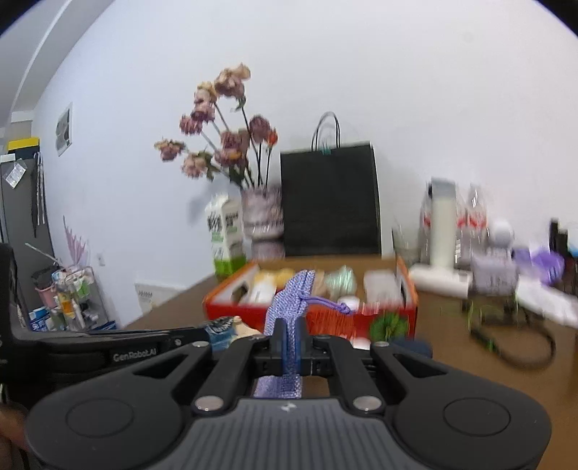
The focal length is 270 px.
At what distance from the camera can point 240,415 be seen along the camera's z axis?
0.052m

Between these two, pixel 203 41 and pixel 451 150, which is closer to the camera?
pixel 451 150

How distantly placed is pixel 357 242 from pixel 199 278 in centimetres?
71.3

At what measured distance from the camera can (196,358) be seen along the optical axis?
78mm

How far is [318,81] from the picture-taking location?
26.44 inches

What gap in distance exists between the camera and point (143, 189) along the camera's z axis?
1087 millimetres

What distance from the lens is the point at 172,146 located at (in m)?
0.709

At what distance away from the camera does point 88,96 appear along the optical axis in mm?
1090

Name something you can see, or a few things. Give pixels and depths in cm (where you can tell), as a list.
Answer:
- knitted lilac drawstring pouch [294, 300]
- black bag [329, 198]: 67.4 cm
- red cardboard box [325, 311]

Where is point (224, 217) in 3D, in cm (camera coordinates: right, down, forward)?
(-18.5, -12.0, 73.1)

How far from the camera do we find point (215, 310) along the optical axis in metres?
0.422

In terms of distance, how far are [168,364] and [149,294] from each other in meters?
1.415

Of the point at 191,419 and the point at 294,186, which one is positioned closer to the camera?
the point at 191,419

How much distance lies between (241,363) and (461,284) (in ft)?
1.786

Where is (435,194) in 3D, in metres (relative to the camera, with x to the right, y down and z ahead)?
(0.328, -0.149, 0.532)

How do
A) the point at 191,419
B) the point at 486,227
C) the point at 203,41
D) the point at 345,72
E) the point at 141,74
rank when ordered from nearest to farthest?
the point at 191,419, the point at 486,227, the point at 345,72, the point at 203,41, the point at 141,74

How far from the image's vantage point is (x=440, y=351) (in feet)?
1.099

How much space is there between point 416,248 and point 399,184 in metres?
0.190
